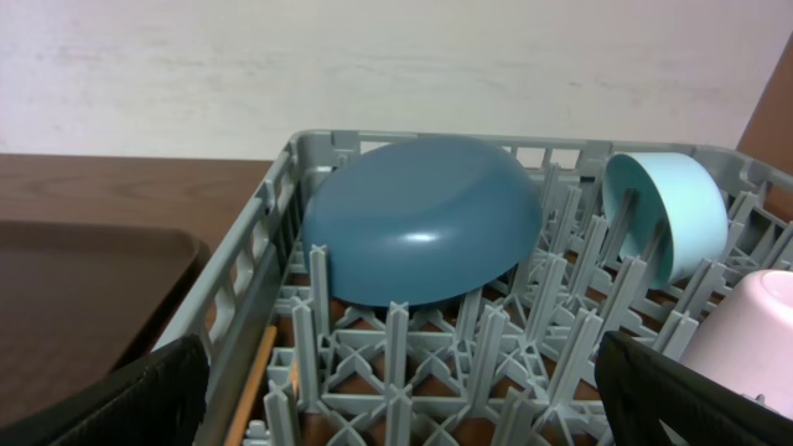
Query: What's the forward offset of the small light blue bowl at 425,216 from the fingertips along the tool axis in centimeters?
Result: 16.8
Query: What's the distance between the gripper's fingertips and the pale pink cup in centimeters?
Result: 22.9
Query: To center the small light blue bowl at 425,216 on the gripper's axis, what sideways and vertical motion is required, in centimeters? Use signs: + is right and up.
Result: (2.0, -3.5)
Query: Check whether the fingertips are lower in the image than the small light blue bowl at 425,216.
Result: yes
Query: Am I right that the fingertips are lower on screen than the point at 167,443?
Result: no
